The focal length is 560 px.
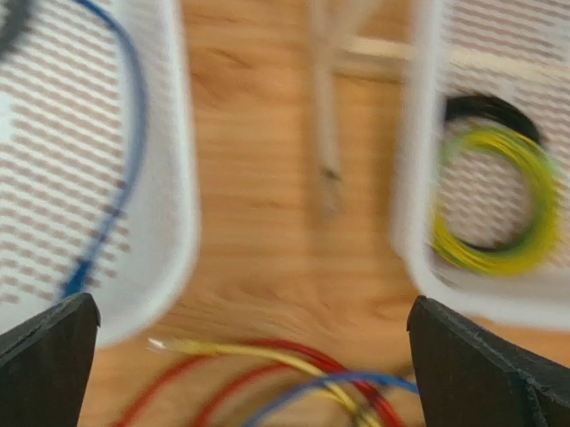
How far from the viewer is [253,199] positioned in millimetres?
432

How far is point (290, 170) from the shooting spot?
449 millimetres

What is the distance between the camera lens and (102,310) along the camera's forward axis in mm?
367

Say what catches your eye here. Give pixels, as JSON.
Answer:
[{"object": "single blue wire", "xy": [140, 121]}]

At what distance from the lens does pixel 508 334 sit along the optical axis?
18.16 inches

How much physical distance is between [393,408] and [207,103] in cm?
27.3

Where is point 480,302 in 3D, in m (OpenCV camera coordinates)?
(0.121, 0.056, 0.352)

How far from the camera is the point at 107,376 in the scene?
1.184 feet

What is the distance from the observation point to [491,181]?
0.478 m

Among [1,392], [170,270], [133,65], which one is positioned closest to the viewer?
[1,392]

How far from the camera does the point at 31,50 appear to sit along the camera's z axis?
41.1cm

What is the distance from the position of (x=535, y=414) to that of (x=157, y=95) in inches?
13.26

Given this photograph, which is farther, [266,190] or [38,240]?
[266,190]

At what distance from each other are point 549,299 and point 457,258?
2.71 inches

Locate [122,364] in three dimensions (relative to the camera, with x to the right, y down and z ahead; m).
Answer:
(-0.110, 0.102, 0.366)

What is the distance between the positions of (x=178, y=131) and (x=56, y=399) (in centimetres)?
24.7

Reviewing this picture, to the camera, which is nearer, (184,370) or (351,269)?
(184,370)

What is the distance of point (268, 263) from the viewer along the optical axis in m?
0.419
